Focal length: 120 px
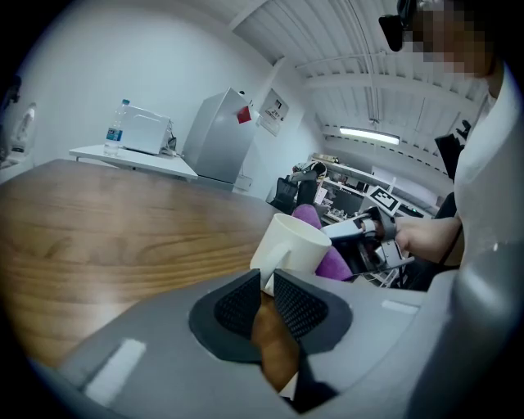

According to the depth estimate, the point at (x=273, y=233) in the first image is 14 centimetres from the camera.
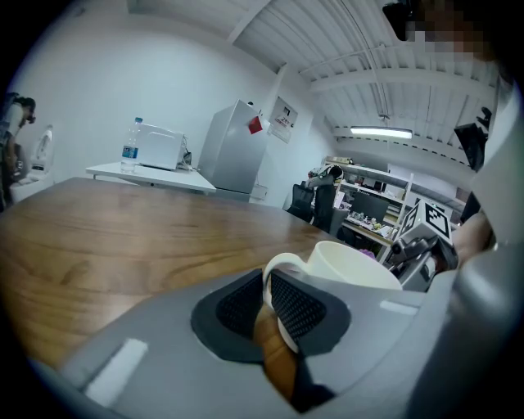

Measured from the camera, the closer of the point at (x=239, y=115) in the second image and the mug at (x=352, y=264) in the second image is the mug at (x=352, y=264) in the second image.
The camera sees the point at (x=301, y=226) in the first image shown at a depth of 17 centimetres.
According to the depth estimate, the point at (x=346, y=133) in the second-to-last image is 210 centimetres from the camera.
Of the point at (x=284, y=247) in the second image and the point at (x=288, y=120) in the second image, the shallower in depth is the point at (x=284, y=247) in the second image.
